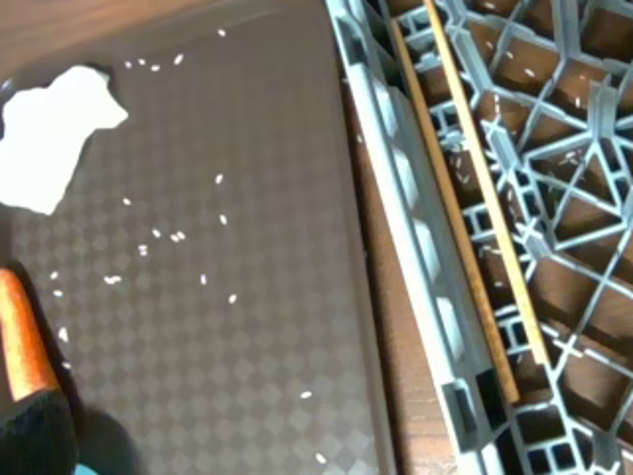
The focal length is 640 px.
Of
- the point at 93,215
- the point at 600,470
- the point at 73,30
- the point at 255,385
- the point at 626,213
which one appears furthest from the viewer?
the point at 73,30

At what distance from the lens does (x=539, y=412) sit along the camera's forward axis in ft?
1.122

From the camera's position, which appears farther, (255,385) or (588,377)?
(255,385)

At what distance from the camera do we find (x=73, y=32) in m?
0.533

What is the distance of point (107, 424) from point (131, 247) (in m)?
0.122

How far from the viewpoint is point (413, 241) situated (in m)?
0.293

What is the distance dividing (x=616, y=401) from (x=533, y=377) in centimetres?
4.5

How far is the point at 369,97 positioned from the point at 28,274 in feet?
1.072

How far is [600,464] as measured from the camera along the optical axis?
306 millimetres

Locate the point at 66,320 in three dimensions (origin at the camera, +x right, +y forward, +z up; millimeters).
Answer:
(-179, 490, -59)

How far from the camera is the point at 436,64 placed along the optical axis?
1.273 feet

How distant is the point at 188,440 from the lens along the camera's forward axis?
437 mm

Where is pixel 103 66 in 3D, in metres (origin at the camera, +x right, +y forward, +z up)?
(-0.163, 0.509, 0.133)

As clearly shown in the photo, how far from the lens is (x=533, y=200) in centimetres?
35.7

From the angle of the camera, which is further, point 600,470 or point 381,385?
point 381,385

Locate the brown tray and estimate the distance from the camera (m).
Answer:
(255, 247), 0.435 m

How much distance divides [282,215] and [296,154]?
0.042 m

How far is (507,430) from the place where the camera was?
0.335 meters
